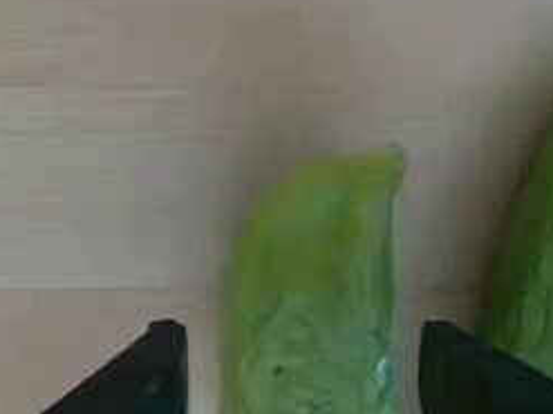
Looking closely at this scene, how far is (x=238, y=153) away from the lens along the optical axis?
0.503 ft

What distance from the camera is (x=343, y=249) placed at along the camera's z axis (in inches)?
4.78

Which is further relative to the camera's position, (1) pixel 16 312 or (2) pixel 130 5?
(1) pixel 16 312

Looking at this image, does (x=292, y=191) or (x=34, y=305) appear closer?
(x=292, y=191)

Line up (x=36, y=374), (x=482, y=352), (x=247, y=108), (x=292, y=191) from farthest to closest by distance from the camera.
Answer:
(x=36, y=374), (x=247, y=108), (x=292, y=191), (x=482, y=352)

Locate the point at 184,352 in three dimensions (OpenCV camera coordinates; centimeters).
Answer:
(-1.2, 1.9, 9.4)

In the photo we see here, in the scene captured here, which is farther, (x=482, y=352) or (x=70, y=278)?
(x=70, y=278)

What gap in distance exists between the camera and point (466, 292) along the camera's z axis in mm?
171

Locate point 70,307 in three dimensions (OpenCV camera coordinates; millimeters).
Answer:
(-48, 23, 164)

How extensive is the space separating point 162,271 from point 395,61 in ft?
0.224

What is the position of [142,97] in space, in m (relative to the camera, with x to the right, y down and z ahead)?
(-0.028, -0.022, 0.147)

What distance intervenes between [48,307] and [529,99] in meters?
0.116

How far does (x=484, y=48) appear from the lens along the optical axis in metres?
0.149

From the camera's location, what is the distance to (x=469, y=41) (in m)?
0.149

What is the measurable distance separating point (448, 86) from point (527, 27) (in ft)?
0.062

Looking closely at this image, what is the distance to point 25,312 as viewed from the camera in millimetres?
164

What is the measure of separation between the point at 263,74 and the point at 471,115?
45mm

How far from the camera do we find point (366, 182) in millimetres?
121

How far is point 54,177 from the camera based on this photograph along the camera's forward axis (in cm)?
15.2

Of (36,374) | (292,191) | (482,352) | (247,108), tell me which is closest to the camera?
(482,352)

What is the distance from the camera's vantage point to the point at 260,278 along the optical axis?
0.416 ft

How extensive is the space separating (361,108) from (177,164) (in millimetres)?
40
